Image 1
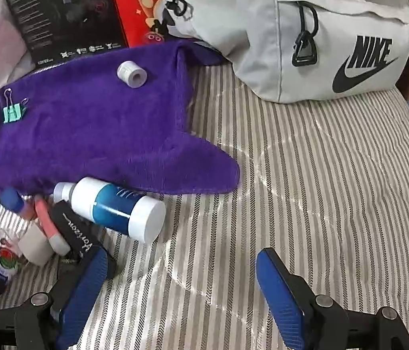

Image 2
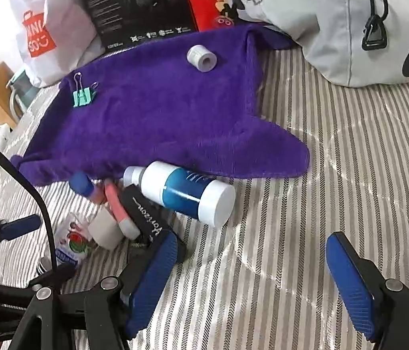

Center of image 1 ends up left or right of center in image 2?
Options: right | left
right
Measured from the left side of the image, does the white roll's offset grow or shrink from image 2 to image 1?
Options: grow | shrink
shrink
